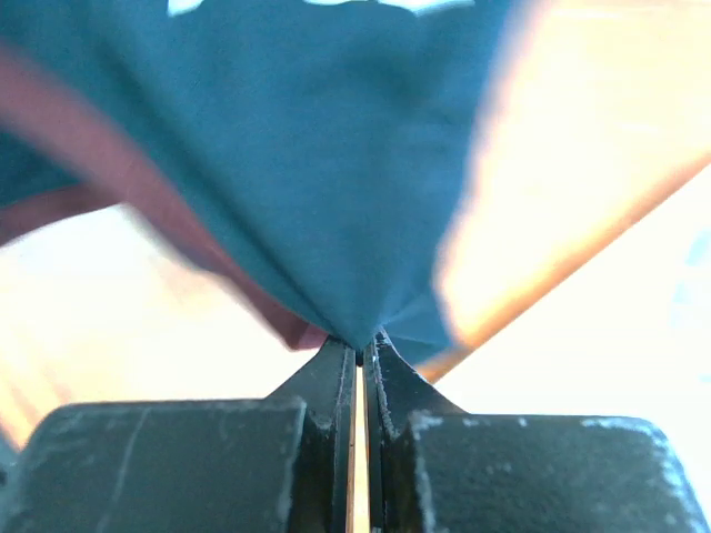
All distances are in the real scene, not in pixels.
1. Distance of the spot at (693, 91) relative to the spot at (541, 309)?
Around 23.3 cm, point to point.
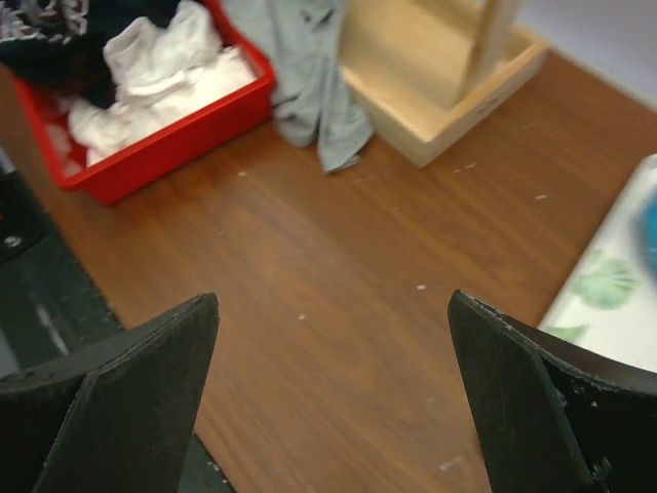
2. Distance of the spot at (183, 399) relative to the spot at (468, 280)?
Around 39.8 cm, point to point.
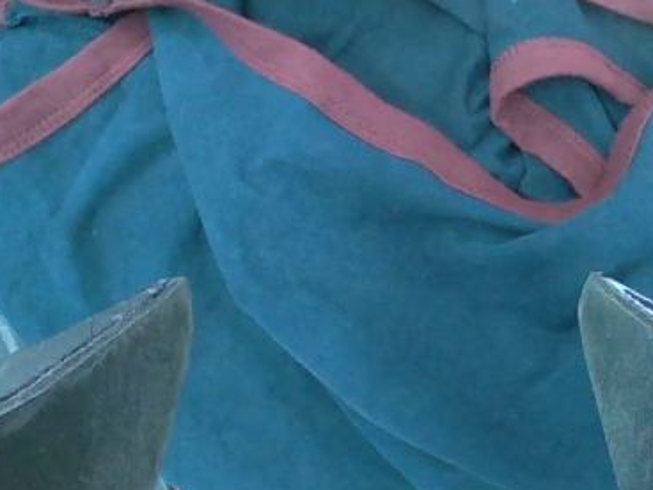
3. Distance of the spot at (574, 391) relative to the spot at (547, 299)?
Around 3.0 cm, point to point.
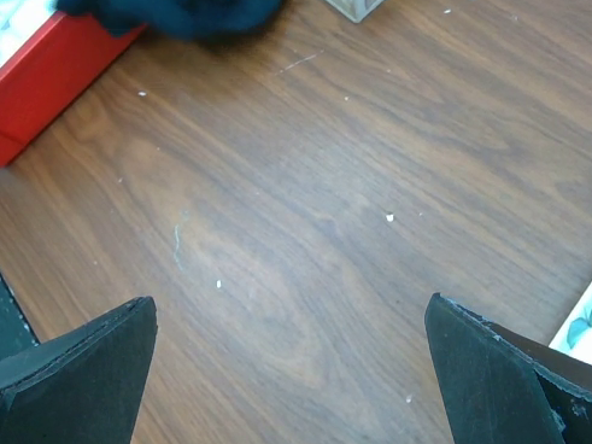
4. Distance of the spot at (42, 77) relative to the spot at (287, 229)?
Around 28.3 cm, point to point.
